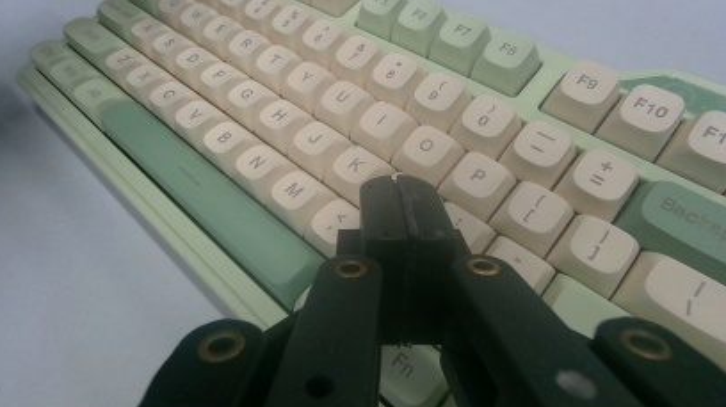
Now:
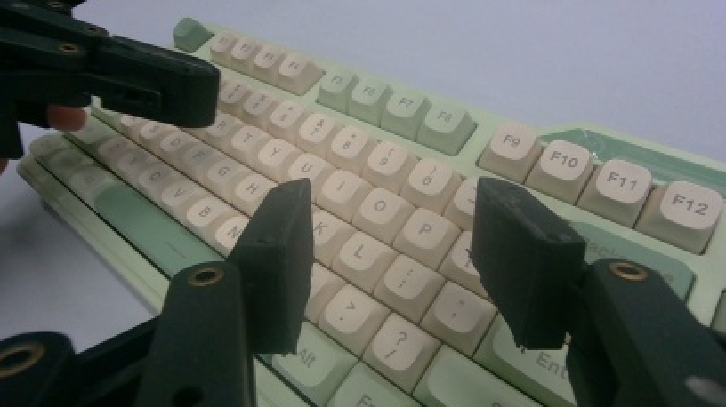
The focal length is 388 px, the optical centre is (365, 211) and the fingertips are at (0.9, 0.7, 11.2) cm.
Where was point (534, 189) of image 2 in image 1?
[606, 141]
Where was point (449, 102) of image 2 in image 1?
[513, 33]
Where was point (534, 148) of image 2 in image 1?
[613, 93]
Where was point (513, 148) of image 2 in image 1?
[588, 91]
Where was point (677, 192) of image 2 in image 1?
out of view
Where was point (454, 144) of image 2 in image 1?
[515, 83]
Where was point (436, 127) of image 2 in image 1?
[498, 60]
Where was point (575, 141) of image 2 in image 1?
[665, 88]
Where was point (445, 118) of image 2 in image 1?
[509, 51]
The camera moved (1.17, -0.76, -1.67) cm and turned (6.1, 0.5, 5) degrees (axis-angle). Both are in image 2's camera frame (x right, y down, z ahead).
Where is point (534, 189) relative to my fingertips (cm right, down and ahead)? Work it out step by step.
Same point in image 1: (606, 141)
Lens distortion: small
Corrected for the turn = (606, 141) rotated by (-6.1, -0.5, -5) degrees = (592, 163)
Shift in x = 592 - 534 = 58 px
Pixels from centre = 592 - 365 = 227 px
Depth = (focal length · move right - pixels from centre · move ahead) / shift = (388 · 1.17 - 227 · (-1.67)) / 58 = (453.96 - (-379.09)) / 58 = 833.05 / 58 = 14.4 cm
Right of the camera = (x - centre x) · depth / focal length = (534 - 365) · 14.4 / 388 = 6.3 cm
Down from the camera = (y - centre y) · depth / focal length = (189 - 211) · 14.4 / 388 = -0.8 cm
Offset = (right, down, depth) - fingertips = (6.3, -0.8, 14.4) - (0.9, 0.7, 11.2) = (5.4, -1.5, 3.2) cm
Would the fingertips close on that exact spot? no
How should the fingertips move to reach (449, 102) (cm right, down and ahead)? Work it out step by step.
Same point in image 1: (513, 33)
Lens distortion: small
Corrected for the turn = (513, 33) rotated by (-6.1, -0.5, -5) degrees = (489, 70)
Shift in x = 489 - 449 = 40 px
Pixels from centre = 489 - 365 = 124 px
Depth = (focal length · move right - pixels from centre · move ahead) / shift = (388 · 1.17 - 124 · (-1.67)) / 40 = (453.96 - (-207.08)) / 40 = 661.04 / 40 = 16.5 cm
Right of the camera = (x - centre x) · depth / focal length = (449 - 365) · 16.5 / 388 = 3.6 cm
Down from the camera = (y - centre y) · depth / focal length = (102 - 211) · 16.5 / 388 = -4.6 cm
Offset = (right, down, depth) - fingertips = (3.6, -4.6, 16.5) - (0.9, 0.7, 11.2) = (2.7, -5.3, 5.3) cm
Would the fingertips close on that exact spot? no
